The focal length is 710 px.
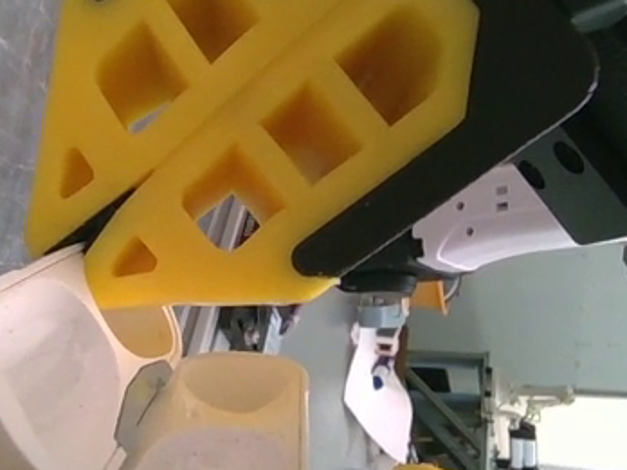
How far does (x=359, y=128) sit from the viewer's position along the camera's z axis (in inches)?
3.17

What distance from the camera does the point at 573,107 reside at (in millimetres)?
76

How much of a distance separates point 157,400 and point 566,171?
8.1cm

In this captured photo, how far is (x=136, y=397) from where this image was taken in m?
0.08

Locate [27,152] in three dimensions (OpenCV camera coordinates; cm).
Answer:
(-12.7, -3.7, 30.4)

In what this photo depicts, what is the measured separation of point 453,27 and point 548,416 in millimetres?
3960

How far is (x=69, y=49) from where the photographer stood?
0.09 metres

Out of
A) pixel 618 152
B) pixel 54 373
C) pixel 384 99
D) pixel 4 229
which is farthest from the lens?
pixel 4 229

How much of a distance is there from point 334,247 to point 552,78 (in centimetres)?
2.9

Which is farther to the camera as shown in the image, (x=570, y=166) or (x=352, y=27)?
(x=570, y=166)

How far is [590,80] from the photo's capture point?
7.6 centimetres

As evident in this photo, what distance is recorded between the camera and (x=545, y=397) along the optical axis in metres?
3.67

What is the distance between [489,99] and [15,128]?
0.869ft

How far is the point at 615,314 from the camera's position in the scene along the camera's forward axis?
3.43m

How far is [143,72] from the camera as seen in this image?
93mm

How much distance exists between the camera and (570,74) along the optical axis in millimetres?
76

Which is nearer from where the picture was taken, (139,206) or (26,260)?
(139,206)

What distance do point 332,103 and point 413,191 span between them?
1.4cm

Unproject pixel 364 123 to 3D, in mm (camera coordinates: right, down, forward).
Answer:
(6, -13, 81)

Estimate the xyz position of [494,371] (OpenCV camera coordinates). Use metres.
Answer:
(0.909, 0.693, 3.678)

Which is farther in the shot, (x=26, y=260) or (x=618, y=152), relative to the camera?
(x=26, y=260)

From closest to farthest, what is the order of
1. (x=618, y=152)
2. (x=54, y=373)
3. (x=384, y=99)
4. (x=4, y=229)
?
(x=54, y=373), (x=384, y=99), (x=618, y=152), (x=4, y=229)

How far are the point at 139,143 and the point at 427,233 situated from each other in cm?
40.4
